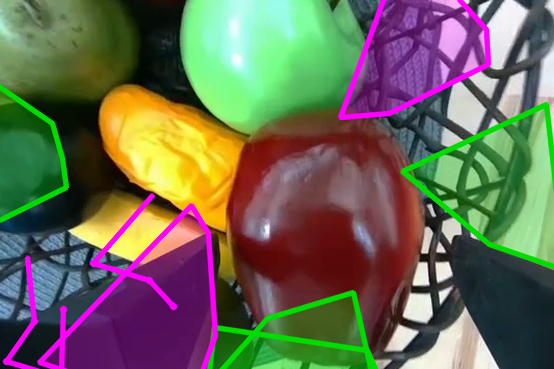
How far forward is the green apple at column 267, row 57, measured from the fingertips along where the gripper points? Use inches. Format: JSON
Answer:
{"answer_in": 1.2}
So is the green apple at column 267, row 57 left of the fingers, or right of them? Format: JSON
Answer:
{"answer": "left"}
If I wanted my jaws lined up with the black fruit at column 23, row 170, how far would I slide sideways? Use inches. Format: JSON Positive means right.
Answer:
{"right_in": -4.9}
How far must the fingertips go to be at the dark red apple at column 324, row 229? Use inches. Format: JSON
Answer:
{"answer_in": 0.5}
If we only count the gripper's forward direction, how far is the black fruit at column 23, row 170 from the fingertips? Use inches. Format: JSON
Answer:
{"answer_in": 1.2}
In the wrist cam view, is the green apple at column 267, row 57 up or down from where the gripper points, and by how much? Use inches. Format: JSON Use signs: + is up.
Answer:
{"up_in": 2.3}
